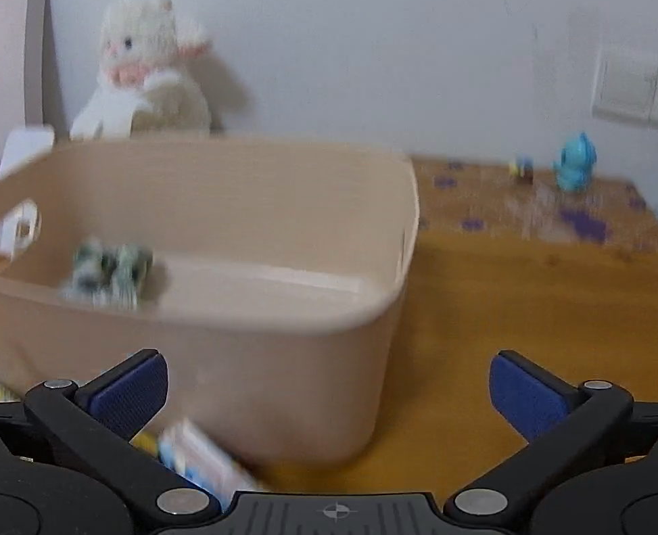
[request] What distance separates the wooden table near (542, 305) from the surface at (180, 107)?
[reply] approximately 17.8 inches
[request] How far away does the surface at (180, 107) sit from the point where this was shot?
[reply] approximately 22.2 inches
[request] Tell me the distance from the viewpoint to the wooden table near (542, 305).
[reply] approximately 15.3 inches
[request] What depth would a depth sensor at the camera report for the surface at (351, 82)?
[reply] approximately 24.3 inches
